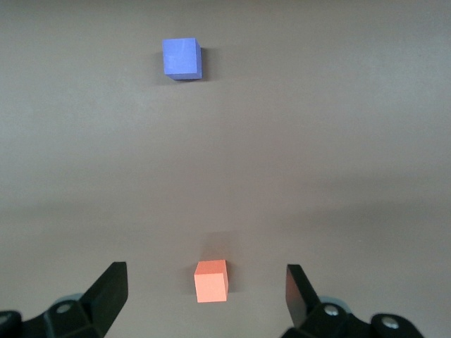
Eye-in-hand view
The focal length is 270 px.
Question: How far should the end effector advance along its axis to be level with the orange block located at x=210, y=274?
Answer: 0.370 m

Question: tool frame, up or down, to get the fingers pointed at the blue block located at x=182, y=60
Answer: Up

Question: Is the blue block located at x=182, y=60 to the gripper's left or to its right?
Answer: Left

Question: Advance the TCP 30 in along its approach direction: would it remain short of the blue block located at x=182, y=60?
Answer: No

